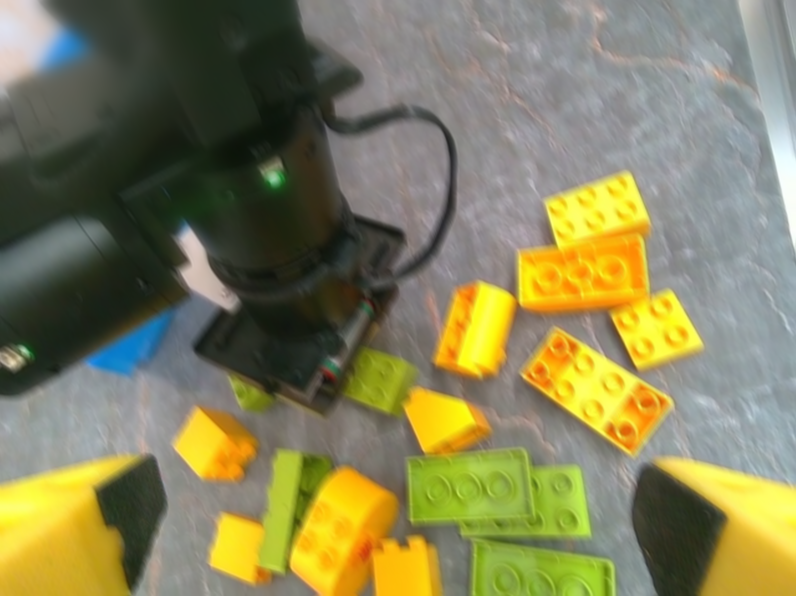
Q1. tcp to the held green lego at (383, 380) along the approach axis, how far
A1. 17.0 cm.

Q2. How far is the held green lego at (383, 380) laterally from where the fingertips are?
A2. Approximately 0.9 cm to the left.

